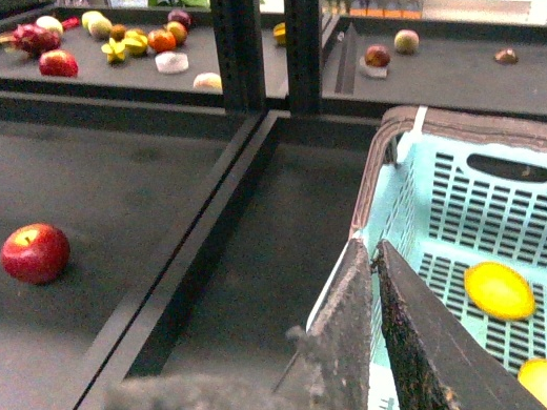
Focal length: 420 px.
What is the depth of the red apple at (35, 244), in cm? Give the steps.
Physical size ≈ 8.6 cm
Opposite edges: (35, 223), (35, 284)
Size in pixels = 284 − 223 = 61 px
Depth = focal length × physical size ÷ size in pixels = 420 × 8.6 ÷ 61 = 59.2 cm
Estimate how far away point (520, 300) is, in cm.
52.5
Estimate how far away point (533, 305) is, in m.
0.535
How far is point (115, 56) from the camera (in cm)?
137.2
